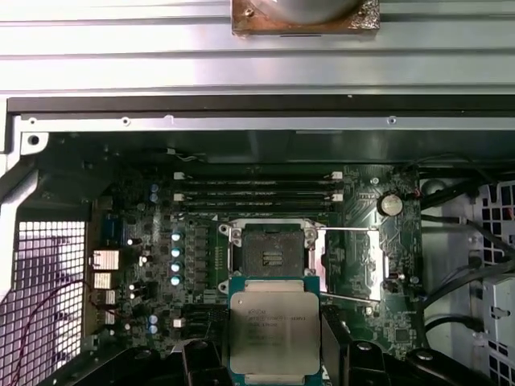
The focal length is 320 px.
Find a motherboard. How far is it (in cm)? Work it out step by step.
Pixel: (194, 225)
Edges: (119, 257), (421, 260)
Size in the image = √((421 − 119)² + (260 − 257)²) = 302 px
Physical size ≈ 28.2 cm
Depth = focal length × physical size / size in the image = 320 × 28.2 / 302 = 29.9 cm
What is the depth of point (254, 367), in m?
0.15
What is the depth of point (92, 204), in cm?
28.4
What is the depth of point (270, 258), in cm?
30.4
